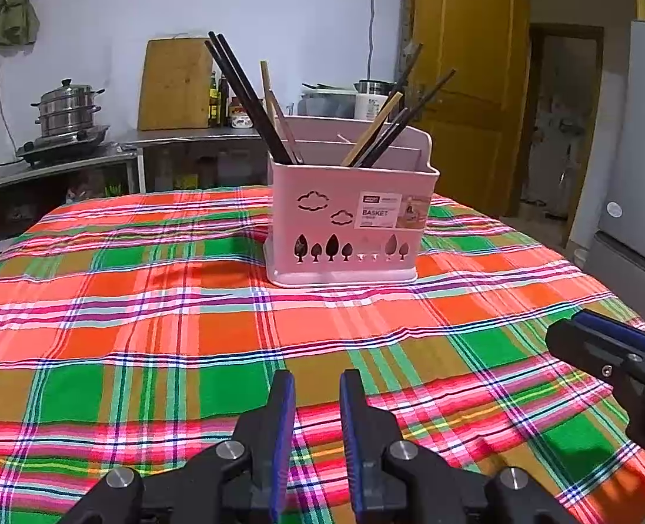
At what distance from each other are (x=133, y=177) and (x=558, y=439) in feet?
4.332

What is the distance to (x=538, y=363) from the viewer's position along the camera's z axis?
0.781ft

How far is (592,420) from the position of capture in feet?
0.594

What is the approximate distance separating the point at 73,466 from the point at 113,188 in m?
1.247

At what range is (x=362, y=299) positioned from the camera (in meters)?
0.307

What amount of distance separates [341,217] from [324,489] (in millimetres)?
215

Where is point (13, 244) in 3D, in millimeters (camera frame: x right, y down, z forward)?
(-419, -33, 358)

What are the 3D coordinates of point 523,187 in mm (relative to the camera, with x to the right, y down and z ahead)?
(2060, -801, 3256)

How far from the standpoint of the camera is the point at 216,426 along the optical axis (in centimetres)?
17.8

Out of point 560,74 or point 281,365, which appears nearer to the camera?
point 281,365

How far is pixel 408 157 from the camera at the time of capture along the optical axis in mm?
335

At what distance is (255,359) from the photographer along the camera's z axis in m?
0.229

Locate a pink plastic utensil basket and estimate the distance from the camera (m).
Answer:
(347, 222), 0.308 m

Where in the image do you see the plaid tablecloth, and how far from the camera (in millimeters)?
(147, 346), 225 millimeters

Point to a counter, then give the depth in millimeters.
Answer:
[91,161], 998 millimeters

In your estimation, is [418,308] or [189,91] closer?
[418,308]

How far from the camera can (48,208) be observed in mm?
1111

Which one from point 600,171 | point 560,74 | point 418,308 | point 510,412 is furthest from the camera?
point 560,74

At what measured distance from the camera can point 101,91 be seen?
1.127m

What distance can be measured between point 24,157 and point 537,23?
12.550 feet

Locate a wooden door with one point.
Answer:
[465,69]
